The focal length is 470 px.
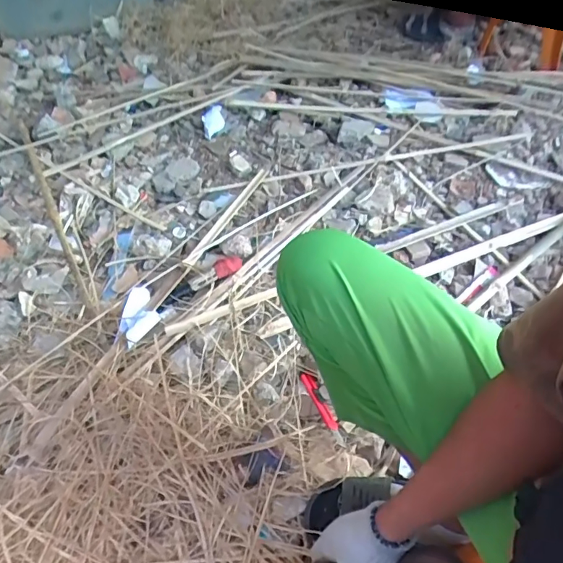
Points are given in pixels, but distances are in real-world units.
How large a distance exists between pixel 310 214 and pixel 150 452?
0.658 meters

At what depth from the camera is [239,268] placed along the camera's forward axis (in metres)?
1.051

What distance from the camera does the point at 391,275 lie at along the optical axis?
21.08 inches

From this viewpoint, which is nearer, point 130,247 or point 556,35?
point 130,247

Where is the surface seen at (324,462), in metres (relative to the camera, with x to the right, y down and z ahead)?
(0.075, 0.314, 0.808)

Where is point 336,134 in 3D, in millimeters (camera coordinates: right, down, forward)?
(159, -429, 1358)

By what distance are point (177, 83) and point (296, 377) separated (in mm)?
1284

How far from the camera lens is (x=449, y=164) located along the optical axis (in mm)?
1217

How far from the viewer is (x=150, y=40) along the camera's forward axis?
2.023 meters

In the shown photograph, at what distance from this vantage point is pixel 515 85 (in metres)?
1.382

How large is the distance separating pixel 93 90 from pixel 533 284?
5.552 ft

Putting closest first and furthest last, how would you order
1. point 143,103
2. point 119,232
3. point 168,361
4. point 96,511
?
point 96,511 < point 168,361 < point 119,232 < point 143,103

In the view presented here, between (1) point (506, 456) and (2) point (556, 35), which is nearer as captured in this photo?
(1) point (506, 456)

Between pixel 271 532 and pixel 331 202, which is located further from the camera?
pixel 331 202

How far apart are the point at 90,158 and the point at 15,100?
0.642 metres

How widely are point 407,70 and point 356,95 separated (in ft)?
0.666

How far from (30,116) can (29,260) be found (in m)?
0.826

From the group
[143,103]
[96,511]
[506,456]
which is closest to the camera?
[506,456]

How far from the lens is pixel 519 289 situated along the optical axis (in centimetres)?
97.1

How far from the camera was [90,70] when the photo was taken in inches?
77.31

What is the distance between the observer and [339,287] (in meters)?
0.526

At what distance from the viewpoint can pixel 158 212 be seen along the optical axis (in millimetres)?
1252

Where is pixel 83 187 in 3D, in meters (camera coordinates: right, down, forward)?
(-0.563, -0.267, 1.327)
